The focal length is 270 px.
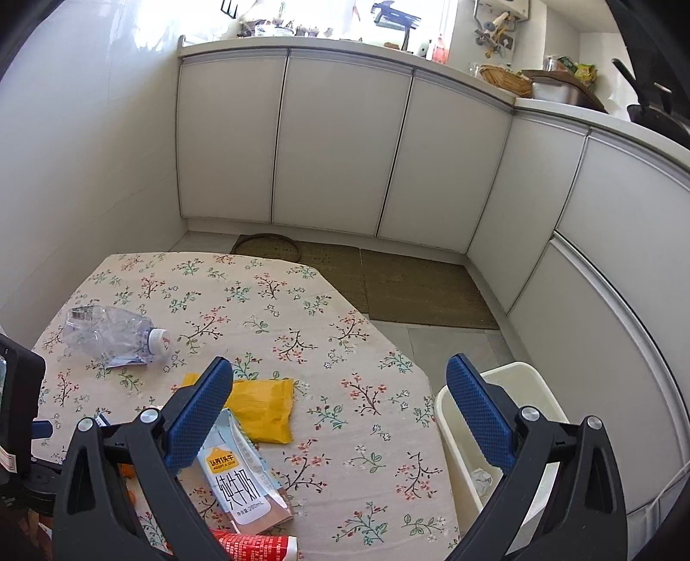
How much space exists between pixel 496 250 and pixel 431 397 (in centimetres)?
74.8

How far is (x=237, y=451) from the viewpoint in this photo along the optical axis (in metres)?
0.191

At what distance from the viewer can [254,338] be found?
326mm

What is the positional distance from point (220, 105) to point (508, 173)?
1036mm

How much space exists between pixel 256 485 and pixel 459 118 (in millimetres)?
1044

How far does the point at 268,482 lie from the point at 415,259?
1042mm

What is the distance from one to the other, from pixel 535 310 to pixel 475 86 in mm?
753

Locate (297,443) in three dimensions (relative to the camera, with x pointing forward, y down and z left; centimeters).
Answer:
(23.3, 15.9, 4.3)

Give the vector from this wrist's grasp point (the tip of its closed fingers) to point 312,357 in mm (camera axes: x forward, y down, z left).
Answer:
(197, 54, 35)

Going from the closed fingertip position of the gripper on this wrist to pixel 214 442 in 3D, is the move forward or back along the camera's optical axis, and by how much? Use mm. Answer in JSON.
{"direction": "forward", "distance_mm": 57}

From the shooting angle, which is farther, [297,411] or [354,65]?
[354,65]

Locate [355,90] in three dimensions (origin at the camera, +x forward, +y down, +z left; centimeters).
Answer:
(68.1, -62.0, -5.0)

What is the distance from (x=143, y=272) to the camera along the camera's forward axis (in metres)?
0.372

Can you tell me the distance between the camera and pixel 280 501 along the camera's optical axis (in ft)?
0.527

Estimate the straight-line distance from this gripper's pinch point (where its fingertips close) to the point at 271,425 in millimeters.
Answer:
165

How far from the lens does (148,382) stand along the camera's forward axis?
0.799 feet

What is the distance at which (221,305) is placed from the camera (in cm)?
35.6

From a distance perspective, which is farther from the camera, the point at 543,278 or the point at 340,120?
the point at 340,120

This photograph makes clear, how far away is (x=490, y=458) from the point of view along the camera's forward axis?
62 mm

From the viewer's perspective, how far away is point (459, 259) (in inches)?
43.16

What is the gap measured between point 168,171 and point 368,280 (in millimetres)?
850

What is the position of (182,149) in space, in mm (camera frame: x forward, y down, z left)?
(770, -509, 586)

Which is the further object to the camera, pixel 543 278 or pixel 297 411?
pixel 543 278

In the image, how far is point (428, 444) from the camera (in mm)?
246

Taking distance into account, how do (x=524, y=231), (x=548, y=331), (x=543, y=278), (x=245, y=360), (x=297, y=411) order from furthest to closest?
(x=524, y=231), (x=543, y=278), (x=548, y=331), (x=245, y=360), (x=297, y=411)

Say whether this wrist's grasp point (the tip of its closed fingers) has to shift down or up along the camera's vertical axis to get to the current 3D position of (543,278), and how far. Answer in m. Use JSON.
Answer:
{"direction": "up", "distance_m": 0.057}

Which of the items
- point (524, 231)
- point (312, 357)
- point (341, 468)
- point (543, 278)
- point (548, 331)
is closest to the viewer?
point (341, 468)
